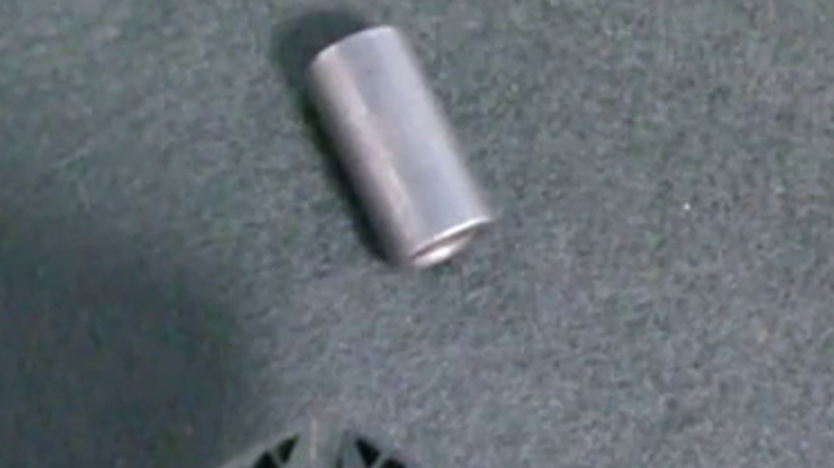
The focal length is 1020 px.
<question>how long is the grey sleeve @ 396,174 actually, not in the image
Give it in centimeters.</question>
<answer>3.4cm</answer>
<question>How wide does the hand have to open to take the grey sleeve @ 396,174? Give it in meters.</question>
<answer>0.016m</answer>
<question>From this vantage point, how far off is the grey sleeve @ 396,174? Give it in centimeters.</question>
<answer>14.3cm</answer>
